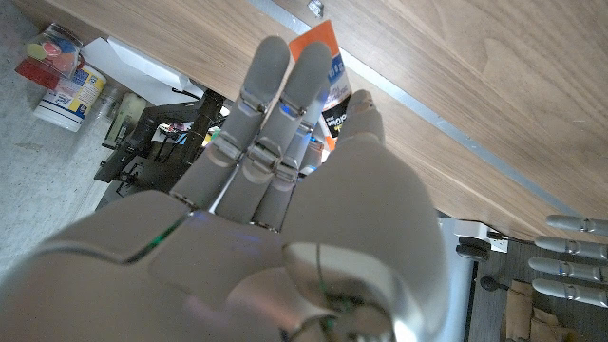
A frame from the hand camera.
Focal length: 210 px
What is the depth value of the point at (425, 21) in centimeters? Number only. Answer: 18.8
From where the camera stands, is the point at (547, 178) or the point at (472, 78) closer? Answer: point at (472, 78)
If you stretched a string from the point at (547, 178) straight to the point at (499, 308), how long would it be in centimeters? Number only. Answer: 155.5
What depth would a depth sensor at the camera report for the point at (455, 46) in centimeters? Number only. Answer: 19.8
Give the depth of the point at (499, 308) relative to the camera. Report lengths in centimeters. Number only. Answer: 134.0
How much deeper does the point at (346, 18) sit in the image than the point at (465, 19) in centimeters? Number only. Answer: 3.4
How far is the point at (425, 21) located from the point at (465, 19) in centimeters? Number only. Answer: 3.0
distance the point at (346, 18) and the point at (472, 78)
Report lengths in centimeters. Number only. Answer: 14.5
